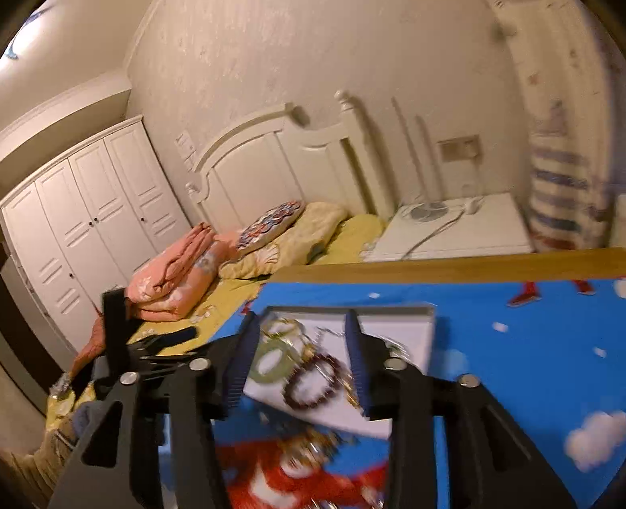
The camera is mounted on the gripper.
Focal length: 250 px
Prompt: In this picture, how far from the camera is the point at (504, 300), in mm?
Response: 253 mm

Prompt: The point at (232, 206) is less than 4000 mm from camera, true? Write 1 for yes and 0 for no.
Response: 1

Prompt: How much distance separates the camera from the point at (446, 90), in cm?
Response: 66.7 cm

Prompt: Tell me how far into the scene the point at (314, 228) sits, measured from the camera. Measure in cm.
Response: 104.7 cm

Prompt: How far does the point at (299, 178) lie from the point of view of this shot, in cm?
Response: 122.2 cm

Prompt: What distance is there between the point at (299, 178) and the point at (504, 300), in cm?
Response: 111.8 cm

